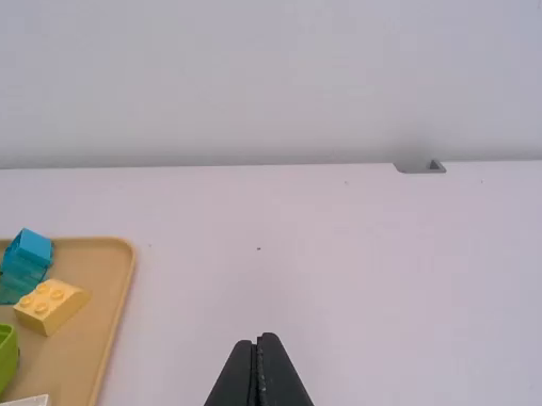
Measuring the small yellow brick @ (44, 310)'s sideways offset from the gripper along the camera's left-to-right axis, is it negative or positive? Negative
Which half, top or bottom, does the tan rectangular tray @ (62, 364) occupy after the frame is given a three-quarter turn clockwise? Bottom
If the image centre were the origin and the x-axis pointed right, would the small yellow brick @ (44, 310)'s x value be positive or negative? Negative
